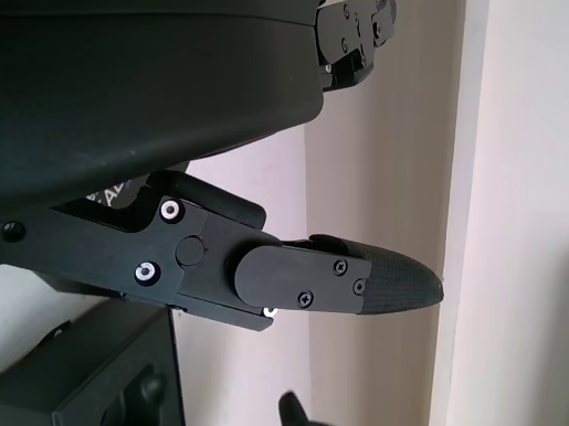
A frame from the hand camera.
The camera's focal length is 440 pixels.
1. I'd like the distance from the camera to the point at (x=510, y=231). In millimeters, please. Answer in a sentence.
The point at (x=510, y=231) sits 420 mm from the camera.
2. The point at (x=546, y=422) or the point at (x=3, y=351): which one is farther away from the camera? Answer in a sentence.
Measured from the camera, the farther of the point at (x=546, y=422) and the point at (x=3, y=351) is the point at (x=546, y=422).
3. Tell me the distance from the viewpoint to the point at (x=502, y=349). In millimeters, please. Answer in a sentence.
The z-distance from the camera to the point at (x=502, y=349) is 456 mm.
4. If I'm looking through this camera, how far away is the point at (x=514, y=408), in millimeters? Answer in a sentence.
The camera is separated from the point at (x=514, y=408) by 476 mm.
